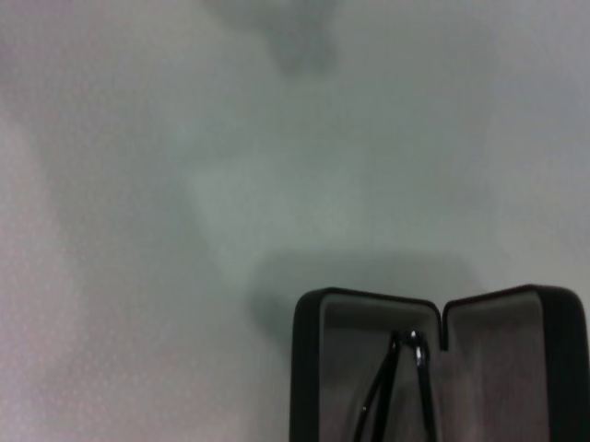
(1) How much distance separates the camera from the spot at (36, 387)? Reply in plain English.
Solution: Measured from the camera, the spot at (36, 387) is 20.0cm away.
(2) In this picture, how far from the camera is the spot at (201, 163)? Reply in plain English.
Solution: Looking through the camera, the spot at (201, 163) is about 24.3cm away.
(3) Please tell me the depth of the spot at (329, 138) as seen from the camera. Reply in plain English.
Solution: Looking through the camera, the spot at (329, 138) is about 26.8cm away.
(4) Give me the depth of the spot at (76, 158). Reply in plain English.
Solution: Relative to the camera, the spot at (76, 158) sits at a depth of 22.6cm.
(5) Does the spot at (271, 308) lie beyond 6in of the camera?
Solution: yep
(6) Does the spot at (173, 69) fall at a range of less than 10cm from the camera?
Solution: nope
